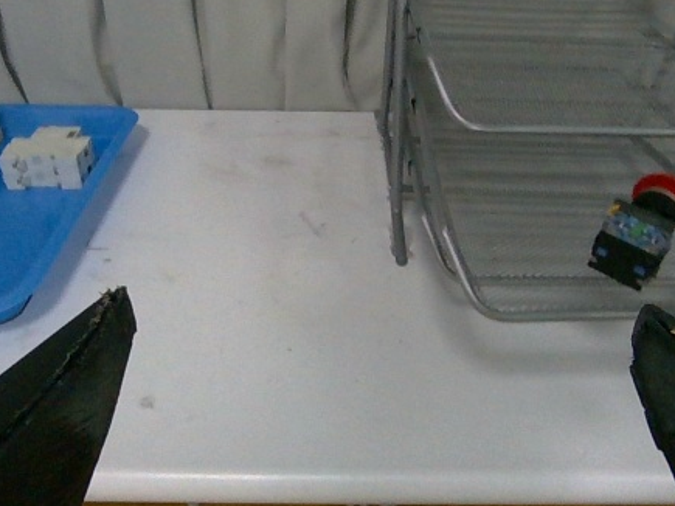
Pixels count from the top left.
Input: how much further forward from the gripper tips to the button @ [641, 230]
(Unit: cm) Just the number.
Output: 19.9
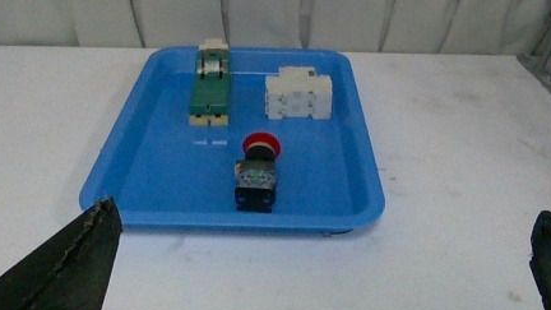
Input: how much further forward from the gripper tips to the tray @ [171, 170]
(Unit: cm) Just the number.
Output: 33.6
